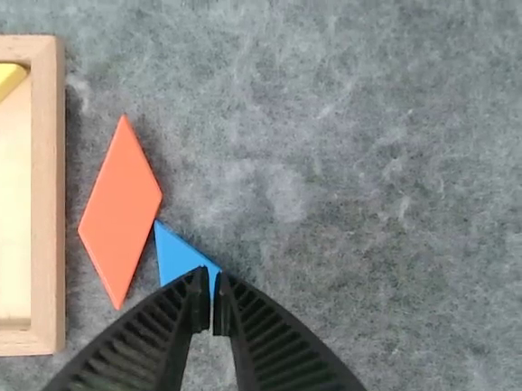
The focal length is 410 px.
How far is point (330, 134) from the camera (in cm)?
17.1
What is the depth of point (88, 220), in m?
0.16
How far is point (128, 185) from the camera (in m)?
0.16
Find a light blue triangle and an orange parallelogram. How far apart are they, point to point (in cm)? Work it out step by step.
Light blue triangle: at (178, 257), depth ≈ 16.0 cm
Orange parallelogram: at (119, 209), depth ≈ 15.8 cm
Gap across the image ≈ 2.9 cm
Depth gap = 16.0 - 15.8 = 0.2 cm
Straight-line distance = √(gap across the image² + depth gap²) = √(2.9² + 0.2²) = 2.9 cm
